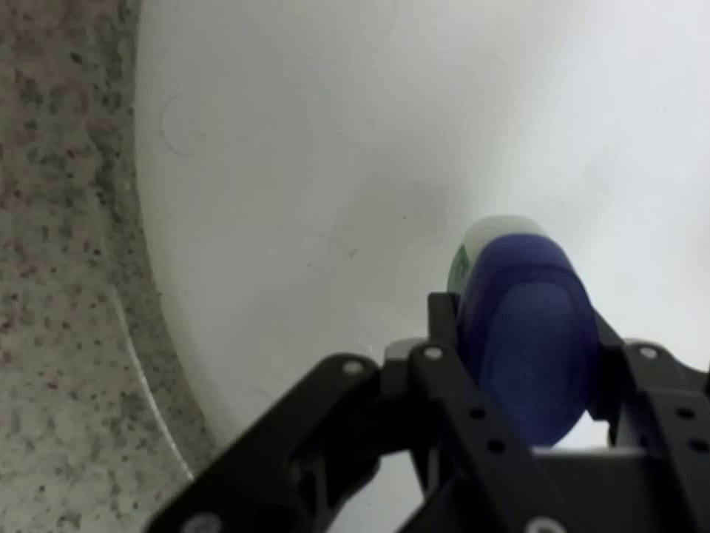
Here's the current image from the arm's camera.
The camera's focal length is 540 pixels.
- Let me check the distance from pixel <61, 286> to pixel <499, 494>. In cm, please.
- 15.1 centimetres
- Tell me the distance between the camera and pixel <285, 442>. In cm, please.
- 9.7 centimetres
- Which lies at the greater depth: pixel <1, 197> or pixel <504, 353>?
- pixel <1, 197>
- What's the straight distance from pixel <504, 353> over to pixel <478, 262>, in cm?
- 2.5 centimetres
- Does pixel <61, 286> lie beyond 36 centimetres of the camera?
- no
- Ranking pixel <155, 316> and pixel <478, 262> by distance from the camera, which comes out farther?
- pixel <155, 316>
- Please tell me the depth of pixel <499, 494> as seen from the camera. In cm, please.
- 7.4 centimetres
